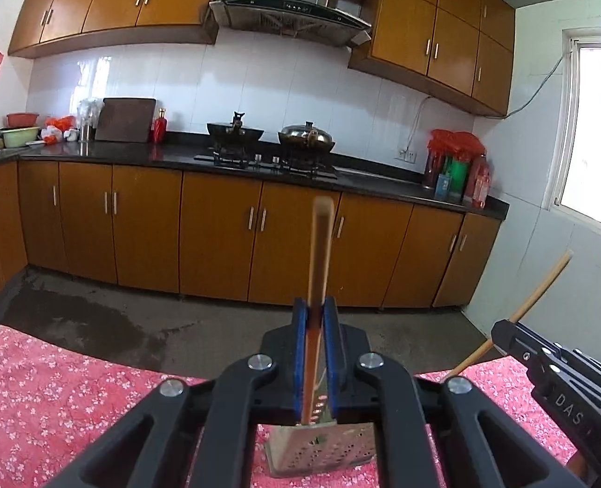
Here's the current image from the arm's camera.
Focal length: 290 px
Tell me the distance from the viewpoint to the spot at (369, 213). Measure in feet. Roughly is fine. Format: JSON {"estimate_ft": 5}
Estimate the camera's range to the spot at (461, 20). Measure in feet. Roughly is fine. Format: JSON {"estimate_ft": 4}
Which is the far one, the spot at (114, 168) or the spot at (282, 121)? Format: JSON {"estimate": "spot at (282, 121)"}
what depth is the spot at (172, 334) at
Measure in feet. Roughly is fine. Format: JSON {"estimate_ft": 4}
